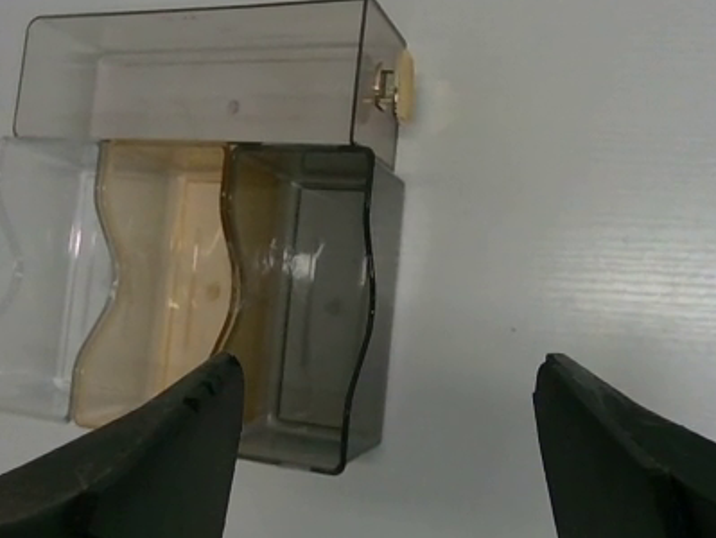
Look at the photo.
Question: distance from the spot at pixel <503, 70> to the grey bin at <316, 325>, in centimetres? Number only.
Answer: 18

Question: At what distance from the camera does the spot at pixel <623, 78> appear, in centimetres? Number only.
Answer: 36

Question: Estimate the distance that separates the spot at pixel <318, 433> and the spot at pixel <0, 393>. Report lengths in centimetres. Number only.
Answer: 20

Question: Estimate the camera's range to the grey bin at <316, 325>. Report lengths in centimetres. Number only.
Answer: 41

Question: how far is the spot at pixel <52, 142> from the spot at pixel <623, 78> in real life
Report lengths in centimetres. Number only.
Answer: 32

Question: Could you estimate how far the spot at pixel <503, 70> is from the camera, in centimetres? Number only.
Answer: 39

